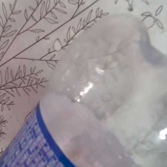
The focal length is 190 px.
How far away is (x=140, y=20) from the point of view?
11.4 cm

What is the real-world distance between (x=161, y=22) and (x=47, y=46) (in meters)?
0.065

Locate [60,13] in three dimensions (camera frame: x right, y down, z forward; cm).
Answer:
(-1.5, -3.8, 11.1)

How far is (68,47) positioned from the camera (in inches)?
4.50

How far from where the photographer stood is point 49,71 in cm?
11.6

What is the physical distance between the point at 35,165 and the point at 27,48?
69mm

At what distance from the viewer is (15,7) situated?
108mm

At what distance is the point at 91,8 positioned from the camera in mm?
111

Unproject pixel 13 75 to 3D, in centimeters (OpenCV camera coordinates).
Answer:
(-4.6, -0.5, 11.5)

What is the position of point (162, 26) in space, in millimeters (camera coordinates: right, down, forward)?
(42, -29, 115)

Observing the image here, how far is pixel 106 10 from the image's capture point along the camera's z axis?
112 millimetres

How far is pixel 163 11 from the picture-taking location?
11.4 centimetres

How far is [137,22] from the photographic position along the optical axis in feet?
0.373

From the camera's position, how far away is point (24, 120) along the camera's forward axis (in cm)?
12.1
